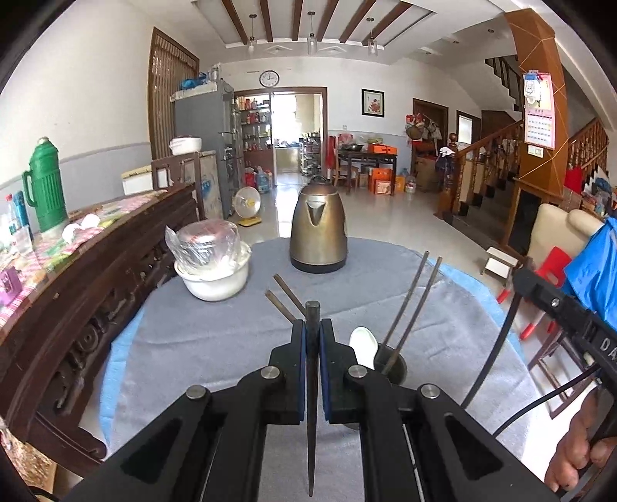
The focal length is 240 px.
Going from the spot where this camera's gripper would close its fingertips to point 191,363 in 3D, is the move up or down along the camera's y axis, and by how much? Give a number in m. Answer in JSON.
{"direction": "down", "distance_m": 0.134}

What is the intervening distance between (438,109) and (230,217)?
4.815 metres

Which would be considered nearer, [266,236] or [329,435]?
[329,435]

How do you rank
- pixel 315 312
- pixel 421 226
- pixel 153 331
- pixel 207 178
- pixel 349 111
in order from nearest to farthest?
pixel 315 312 < pixel 153 331 < pixel 207 178 < pixel 421 226 < pixel 349 111

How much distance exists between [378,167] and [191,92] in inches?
130.32

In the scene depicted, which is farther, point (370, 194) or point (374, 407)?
point (370, 194)

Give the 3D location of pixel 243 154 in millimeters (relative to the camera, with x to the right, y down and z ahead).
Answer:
(-1143, -1972, 3780)

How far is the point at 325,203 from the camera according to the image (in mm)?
534

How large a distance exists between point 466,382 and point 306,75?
484.9 centimetres

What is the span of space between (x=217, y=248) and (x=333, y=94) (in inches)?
178.77

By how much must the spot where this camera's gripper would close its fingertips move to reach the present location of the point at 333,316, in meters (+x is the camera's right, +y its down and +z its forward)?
(0.051, 0.067, 0.328)

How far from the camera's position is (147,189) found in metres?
1.342

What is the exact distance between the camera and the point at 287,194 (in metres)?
3.781

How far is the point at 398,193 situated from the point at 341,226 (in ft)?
13.181

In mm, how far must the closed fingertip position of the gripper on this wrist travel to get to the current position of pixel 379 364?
177

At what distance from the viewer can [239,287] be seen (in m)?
0.521

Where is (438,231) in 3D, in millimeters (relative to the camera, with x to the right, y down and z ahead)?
(1532, -391, 2459)

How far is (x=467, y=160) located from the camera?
2353 millimetres

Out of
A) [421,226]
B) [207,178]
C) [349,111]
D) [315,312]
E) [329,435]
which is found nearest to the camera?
[315,312]

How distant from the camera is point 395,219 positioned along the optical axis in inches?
108.23

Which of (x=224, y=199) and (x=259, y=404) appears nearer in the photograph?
(x=259, y=404)

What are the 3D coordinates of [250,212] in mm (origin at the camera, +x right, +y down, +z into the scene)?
(-631, -583, 2511)

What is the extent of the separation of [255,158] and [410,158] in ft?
10.315

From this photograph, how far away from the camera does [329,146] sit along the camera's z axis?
13.288 ft

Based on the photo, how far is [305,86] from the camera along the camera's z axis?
3.507m

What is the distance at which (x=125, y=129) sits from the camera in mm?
1331

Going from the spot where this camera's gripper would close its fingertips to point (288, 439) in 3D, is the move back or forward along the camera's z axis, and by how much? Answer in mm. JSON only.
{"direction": "forward", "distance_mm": 116}
